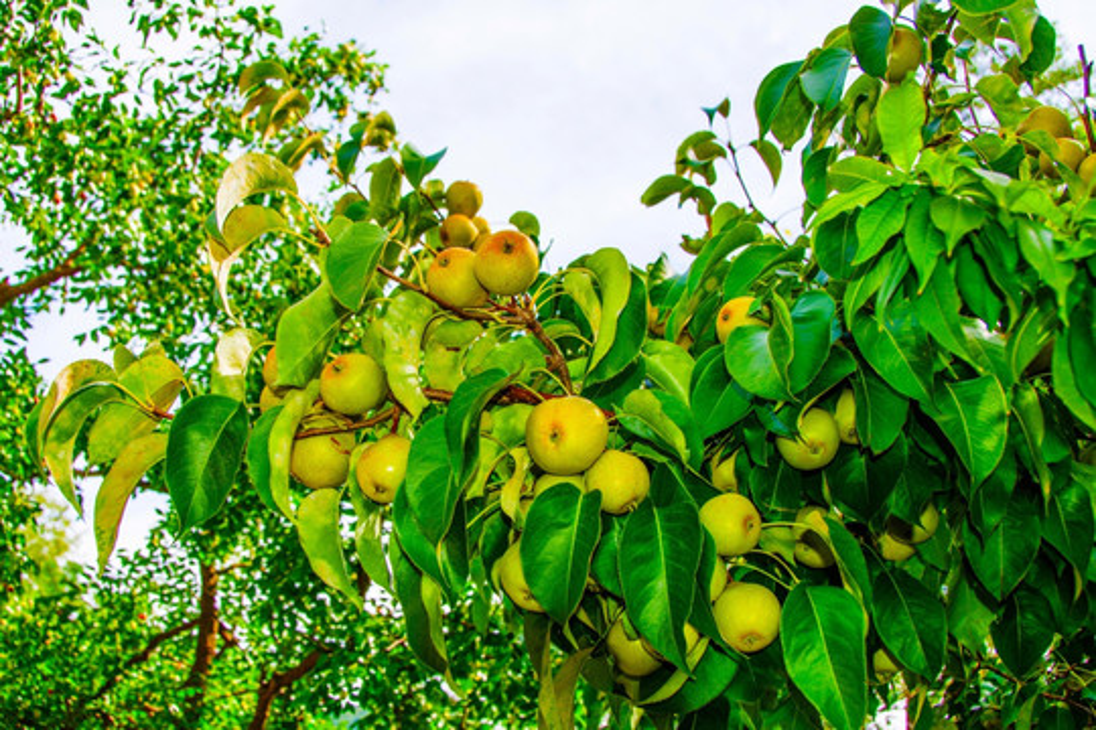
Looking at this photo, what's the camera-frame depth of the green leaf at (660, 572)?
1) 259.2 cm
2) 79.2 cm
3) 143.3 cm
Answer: 2
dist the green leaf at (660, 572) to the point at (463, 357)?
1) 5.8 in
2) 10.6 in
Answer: 2
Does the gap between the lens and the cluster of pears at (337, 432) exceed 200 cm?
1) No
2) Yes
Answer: 1
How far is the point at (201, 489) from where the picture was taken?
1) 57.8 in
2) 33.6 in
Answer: 2
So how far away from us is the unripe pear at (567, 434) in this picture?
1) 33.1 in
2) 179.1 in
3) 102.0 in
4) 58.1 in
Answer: 1
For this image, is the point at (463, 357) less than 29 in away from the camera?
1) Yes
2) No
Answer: 2
